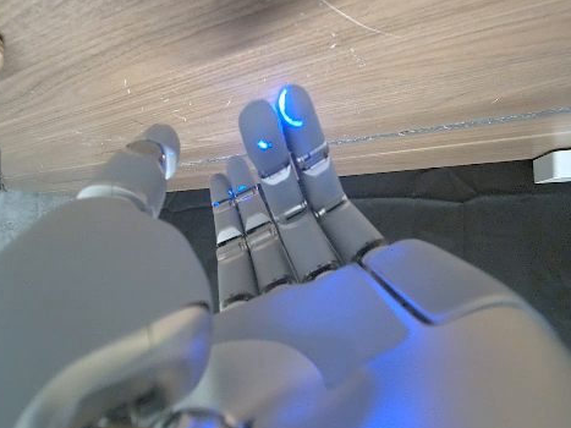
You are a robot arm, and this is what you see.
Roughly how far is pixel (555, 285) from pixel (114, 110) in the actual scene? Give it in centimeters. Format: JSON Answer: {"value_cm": 75.6}
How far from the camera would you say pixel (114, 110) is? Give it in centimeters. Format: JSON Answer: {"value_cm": 29.7}
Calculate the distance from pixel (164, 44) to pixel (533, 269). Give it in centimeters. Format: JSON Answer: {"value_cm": 68.4}
